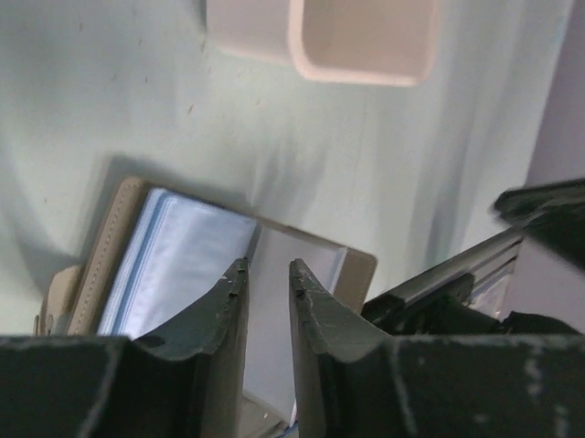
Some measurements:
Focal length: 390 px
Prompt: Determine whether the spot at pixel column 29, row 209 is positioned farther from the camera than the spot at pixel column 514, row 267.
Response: no

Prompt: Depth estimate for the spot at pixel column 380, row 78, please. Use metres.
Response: approx. 0.167 metres

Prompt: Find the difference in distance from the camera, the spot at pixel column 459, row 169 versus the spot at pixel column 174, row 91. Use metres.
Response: approx. 0.243 metres

